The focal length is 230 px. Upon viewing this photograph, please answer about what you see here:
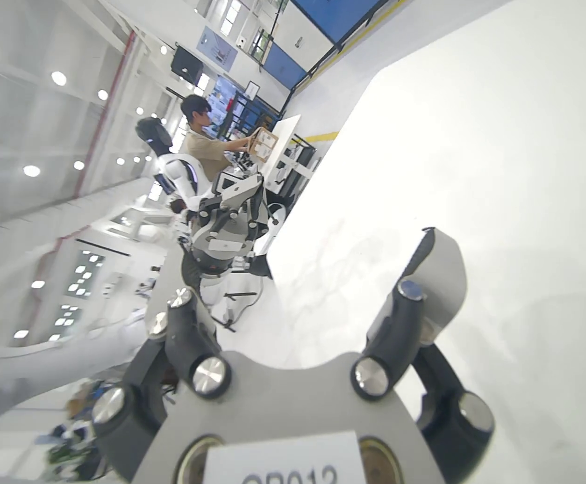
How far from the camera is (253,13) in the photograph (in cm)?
394.0

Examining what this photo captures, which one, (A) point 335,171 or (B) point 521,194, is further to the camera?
(A) point 335,171

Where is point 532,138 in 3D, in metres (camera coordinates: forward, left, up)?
(0.186, -0.222, 0.096)

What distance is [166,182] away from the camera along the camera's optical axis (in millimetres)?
1643

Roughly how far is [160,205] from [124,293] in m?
2.119

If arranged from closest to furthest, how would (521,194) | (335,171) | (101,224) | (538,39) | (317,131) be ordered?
(521,194) < (538,39) < (335,171) < (317,131) < (101,224)

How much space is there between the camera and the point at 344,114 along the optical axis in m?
2.053

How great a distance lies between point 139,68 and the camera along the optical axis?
454.0 cm

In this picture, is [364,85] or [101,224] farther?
[101,224]

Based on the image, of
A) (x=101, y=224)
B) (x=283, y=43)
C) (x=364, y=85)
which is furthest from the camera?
(x=101, y=224)

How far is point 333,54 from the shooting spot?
10.443 feet

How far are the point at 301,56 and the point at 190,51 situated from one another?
2.123m

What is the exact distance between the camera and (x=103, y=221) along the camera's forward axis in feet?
15.287

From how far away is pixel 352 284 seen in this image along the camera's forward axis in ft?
1.024

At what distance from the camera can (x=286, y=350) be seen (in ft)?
5.326

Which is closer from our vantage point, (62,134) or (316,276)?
(316,276)

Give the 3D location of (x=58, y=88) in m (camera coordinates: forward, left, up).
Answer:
(3.428, 3.938, 2.581)

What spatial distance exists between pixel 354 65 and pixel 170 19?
366.2 centimetres

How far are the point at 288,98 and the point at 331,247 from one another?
17.101 feet

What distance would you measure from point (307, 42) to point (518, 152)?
439.4 centimetres

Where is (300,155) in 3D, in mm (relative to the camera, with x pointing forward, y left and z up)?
(2412, -106, 1005)

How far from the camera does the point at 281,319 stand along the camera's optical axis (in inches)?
72.29

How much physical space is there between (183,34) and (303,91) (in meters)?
2.380
